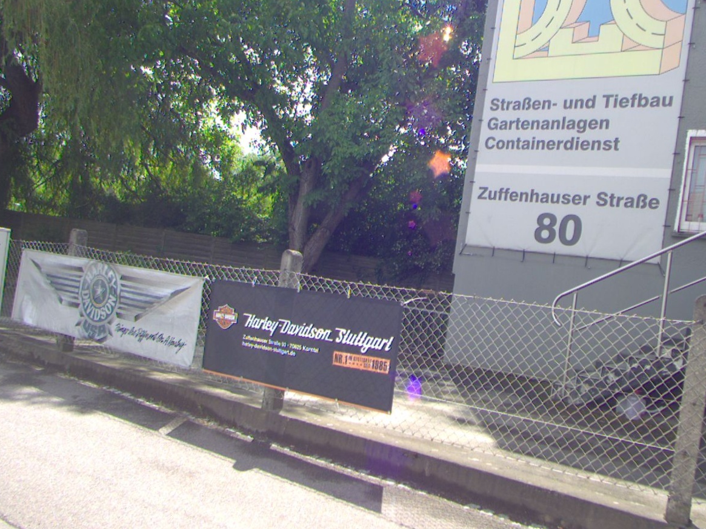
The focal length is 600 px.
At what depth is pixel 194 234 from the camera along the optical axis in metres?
21.0

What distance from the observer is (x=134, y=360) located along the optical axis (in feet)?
24.0

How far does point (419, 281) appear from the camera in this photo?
16.8 metres

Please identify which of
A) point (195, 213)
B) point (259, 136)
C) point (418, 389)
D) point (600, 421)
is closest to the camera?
point (600, 421)

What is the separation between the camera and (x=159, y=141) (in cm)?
2185

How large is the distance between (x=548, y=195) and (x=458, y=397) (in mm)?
3690

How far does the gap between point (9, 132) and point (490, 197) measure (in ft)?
50.8

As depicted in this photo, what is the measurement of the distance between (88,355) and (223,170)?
17.9 m

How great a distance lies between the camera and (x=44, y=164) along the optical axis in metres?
23.0

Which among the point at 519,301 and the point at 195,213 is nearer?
the point at 519,301

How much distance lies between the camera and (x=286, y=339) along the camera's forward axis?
192 inches

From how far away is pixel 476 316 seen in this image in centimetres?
954

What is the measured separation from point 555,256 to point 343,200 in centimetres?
850

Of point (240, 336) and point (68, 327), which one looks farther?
point (68, 327)

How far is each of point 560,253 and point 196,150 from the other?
55.4ft

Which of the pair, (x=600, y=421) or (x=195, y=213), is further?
(x=195, y=213)

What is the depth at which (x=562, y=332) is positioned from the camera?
8688 mm

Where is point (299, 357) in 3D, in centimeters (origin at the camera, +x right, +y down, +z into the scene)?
(-42, 72, 481)

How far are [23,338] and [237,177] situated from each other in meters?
15.0

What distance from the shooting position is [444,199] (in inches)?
700

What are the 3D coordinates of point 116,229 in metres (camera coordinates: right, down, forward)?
(-7.60, -1.06, 20.16)

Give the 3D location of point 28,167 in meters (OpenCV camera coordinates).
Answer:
(-10.79, -3.09, 21.17)

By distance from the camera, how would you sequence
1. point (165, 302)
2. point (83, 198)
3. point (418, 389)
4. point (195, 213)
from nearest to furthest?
1. point (165, 302)
2. point (418, 389)
3. point (195, 213)
4. point (83, 198)
